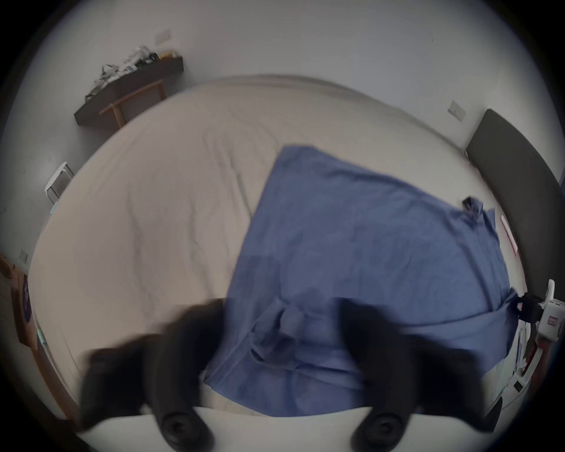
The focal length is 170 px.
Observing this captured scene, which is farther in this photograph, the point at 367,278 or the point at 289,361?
the point at 367,278

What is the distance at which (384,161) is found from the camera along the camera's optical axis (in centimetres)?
30.2

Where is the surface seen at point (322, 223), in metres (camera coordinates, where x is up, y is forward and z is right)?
(0.004, 0.199, 0.049)

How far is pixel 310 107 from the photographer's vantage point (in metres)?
0.437

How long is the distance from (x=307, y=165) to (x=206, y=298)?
0.771 feet

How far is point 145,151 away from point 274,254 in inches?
15.06

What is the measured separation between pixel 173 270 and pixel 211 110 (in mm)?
465

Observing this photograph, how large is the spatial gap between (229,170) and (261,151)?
7.2 centimetres

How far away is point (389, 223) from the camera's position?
0.690ft

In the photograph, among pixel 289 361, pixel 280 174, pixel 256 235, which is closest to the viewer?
pixel 289 361

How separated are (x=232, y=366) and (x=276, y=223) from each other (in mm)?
157

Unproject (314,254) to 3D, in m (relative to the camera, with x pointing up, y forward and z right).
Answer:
(-0.030, 0.177, 0.035)

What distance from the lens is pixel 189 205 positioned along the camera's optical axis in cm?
20.0

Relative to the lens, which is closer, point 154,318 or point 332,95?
point 154,318

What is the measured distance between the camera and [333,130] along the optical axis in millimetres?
349

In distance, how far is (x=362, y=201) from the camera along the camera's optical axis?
227mm

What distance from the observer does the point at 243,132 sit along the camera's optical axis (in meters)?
0.308

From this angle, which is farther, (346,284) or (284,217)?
(284,217)

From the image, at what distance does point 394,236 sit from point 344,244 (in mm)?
85

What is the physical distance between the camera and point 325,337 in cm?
12.9

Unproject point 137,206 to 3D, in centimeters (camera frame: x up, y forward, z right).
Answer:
(3.1, 19.3, -22.3)

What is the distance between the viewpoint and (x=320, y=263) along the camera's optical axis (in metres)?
0.172

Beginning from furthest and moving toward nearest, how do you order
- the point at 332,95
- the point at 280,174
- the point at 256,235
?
the point at 332,95 → the point at 280,174 → the point at 256,235
